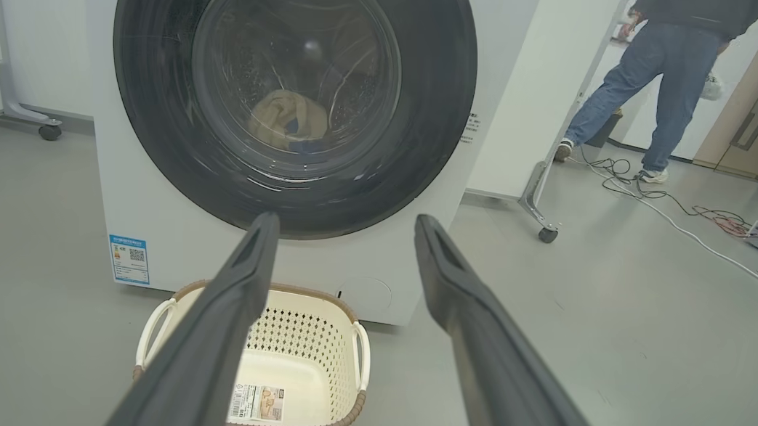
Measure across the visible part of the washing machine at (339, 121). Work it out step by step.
True span ~ 57.6 cm
Edge pixels: (94, 121), (490, 121)
Span in pixels = 490 - 94 = 396 px
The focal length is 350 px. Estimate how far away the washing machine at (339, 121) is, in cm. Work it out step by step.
Depth = focal length * true span / span in pixels = 350 * 57.6 / 396 = 50.9 cm
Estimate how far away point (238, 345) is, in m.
0.076
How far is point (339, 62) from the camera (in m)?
0.518
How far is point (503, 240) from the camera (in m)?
1.144
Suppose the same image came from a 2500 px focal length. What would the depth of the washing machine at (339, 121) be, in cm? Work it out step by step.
Depth = focal length * true span / span in pixels = 2500 * 57.6 / 396 = 363.6 cm
